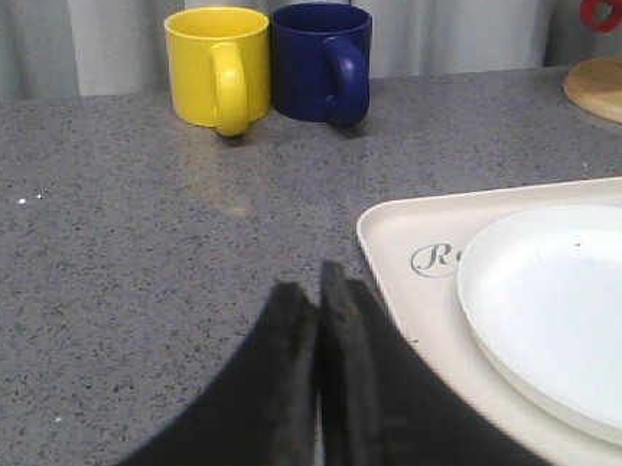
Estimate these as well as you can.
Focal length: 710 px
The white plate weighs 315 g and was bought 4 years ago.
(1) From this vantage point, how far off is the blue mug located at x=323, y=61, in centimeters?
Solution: approx. 56.9 cm
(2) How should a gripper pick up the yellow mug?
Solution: Grip it gently by its handle or rim and keep it upright while lifting.
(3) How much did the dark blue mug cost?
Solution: The photo doesn't show a price, so I can't tell.
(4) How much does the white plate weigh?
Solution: The white plate weighs 315 g.
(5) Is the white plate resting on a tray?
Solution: Yes, it is.
